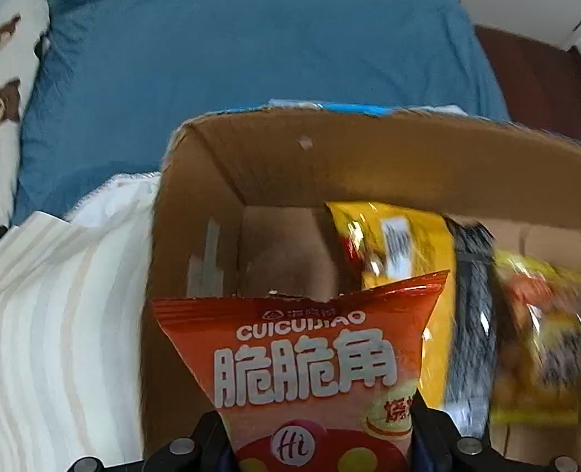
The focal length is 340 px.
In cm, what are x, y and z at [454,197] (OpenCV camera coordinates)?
(9.5, -2.5, 18.1)

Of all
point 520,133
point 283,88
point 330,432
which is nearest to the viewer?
point 330,432

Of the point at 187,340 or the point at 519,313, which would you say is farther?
the point at 519,313

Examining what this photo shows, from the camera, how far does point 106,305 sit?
215mm

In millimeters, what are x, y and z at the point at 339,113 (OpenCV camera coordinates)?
(18, -49, 128)

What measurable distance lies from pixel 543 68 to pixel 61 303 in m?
2.04

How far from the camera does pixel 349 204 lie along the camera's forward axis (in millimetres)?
195

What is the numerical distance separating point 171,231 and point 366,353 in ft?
0.31

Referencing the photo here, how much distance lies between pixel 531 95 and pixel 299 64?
1.24 meters

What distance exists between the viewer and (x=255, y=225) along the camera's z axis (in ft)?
0.73

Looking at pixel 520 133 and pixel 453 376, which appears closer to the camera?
pixel 520 133

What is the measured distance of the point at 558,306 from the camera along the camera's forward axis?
150 mm

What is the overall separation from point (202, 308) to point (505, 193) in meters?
0.17

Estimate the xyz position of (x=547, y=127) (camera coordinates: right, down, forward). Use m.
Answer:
(1.112, -0.549, 1.143)

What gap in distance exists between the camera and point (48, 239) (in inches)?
12.51

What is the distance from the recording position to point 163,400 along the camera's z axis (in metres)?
0.12

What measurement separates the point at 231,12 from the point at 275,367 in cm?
94.4

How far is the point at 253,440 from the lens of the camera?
0.247 ft

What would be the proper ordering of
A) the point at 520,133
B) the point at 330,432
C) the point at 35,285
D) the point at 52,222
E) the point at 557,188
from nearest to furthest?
the point at 330,432
the point at 520,133
the point at 557,188
the point at 35,285
the point at 52,222

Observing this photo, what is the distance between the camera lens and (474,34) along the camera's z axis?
706 millimetres

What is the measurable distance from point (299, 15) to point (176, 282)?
83.6 centimetres

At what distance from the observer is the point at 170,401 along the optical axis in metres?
0.12

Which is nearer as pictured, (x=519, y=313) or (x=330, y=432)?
(x=330, y=432)
